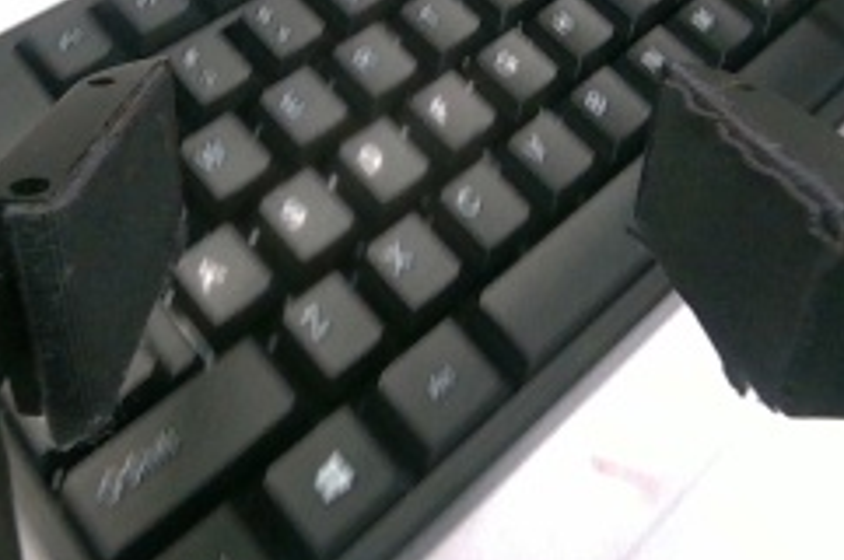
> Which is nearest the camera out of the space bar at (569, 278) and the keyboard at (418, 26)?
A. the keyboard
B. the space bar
B.
